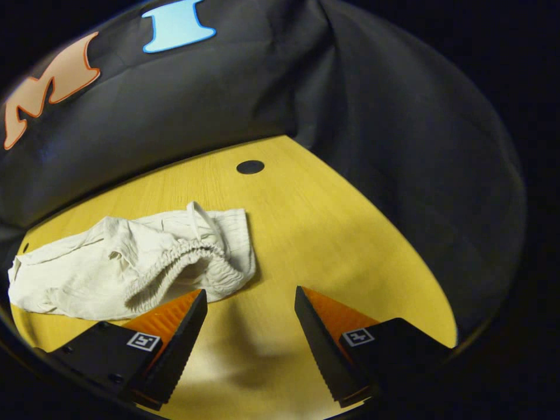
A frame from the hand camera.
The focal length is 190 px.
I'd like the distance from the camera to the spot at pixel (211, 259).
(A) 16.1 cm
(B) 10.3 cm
(A) 16.1 cm
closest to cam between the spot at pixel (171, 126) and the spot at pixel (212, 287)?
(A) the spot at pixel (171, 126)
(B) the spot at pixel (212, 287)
(B) the spot at pixel (212, 287)
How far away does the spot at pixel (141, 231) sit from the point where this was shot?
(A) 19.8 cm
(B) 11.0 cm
(A) 19.8 cm
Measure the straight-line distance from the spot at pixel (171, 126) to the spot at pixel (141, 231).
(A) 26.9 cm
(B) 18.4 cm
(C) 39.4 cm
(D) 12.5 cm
(A) 26.9 cm
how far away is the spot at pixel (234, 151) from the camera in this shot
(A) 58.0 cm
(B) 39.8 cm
(B) 39.8 cm
